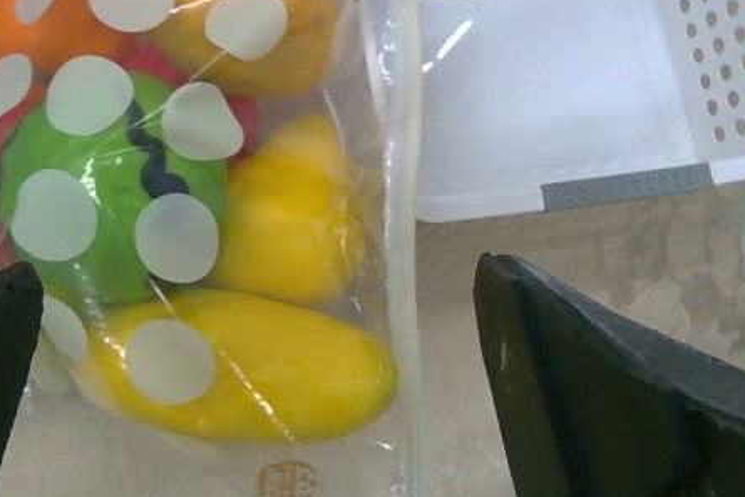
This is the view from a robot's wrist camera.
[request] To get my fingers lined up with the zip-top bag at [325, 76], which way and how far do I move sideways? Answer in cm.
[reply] 1.6 cm to the right.
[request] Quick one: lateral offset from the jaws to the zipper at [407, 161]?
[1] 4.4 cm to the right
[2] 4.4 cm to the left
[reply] 1
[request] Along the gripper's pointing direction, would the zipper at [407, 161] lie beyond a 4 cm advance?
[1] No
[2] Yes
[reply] 2
